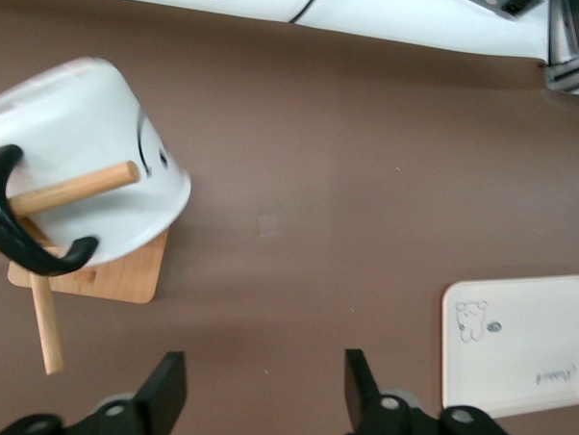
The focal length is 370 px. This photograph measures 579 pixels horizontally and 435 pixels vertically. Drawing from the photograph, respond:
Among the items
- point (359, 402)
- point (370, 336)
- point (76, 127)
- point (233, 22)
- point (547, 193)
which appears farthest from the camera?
point (547, 193)

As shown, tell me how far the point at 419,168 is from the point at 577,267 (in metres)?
0.356

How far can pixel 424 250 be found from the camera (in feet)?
1.871

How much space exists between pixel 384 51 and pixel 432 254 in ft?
1.041

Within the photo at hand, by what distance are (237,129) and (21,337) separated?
36.1 cm

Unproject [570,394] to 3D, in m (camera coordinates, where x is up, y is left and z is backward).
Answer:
(-0.307, -0.489, -0.637)

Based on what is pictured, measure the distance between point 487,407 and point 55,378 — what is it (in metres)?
0.627

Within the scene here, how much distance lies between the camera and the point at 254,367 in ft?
1.629

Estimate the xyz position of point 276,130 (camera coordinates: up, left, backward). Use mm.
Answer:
(120, 18, -516)

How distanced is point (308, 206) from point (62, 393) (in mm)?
383

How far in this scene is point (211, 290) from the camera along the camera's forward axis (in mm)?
486

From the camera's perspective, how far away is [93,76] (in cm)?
17.6

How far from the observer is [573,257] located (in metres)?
0.648

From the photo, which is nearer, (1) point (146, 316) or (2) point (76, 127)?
(2) point (76, 127)

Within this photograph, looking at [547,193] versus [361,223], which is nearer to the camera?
[361,223]

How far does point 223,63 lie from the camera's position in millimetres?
501

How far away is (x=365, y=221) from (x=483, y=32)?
383 mm

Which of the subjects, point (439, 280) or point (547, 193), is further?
point (547, 193)

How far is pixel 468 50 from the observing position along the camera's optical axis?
608 mm

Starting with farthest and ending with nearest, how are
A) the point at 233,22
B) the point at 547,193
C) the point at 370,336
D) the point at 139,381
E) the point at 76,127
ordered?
the point at 547,193
the point at 370,336
the point at 233,22
the point at 139,381
the point at 76,127

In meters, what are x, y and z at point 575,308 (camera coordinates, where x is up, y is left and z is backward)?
(-0.160, -0.502, -0.644)

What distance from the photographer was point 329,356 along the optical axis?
525 mm

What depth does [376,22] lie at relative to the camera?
0.568 metres
